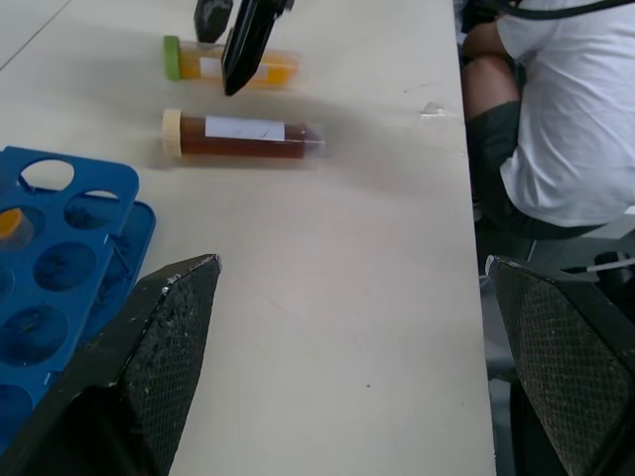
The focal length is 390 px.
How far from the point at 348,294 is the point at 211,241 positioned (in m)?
0.10

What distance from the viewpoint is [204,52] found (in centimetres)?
32.5

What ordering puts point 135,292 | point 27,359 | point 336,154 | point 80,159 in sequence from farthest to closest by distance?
point 336,154
point 80,159
point 27,359
point 135,292

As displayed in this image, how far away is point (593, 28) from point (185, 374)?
85.4 cm

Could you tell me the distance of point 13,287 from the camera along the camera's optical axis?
181 millimetres

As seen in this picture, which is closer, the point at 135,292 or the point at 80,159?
the point at 135,292

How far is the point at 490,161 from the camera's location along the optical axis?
85.3 centimetres

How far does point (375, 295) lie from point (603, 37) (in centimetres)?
70.0

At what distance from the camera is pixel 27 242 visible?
8.26 inches

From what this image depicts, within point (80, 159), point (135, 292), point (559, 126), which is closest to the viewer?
point (135, 292)

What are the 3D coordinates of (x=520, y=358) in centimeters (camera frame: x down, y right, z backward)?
(2.7, 4.5, -8.7)

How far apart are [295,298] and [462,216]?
0.15 metres

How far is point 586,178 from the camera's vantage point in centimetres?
69.9

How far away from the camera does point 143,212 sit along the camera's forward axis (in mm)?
255

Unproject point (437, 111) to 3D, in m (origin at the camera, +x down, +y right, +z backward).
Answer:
(-0.124, 0.116, -0.381)

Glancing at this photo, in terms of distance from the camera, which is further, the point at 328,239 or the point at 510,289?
the point at 328,239

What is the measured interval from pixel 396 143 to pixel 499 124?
23.86 inches

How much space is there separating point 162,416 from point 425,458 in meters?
0.19

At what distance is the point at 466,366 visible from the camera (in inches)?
9.55

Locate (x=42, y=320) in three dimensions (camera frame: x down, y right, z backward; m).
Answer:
(0.038, -0.128, -0.179)

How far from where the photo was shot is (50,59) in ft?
1.10

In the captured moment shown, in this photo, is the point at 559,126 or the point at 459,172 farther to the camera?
the point at 559,126

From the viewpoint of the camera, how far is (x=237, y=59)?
0.943 ft
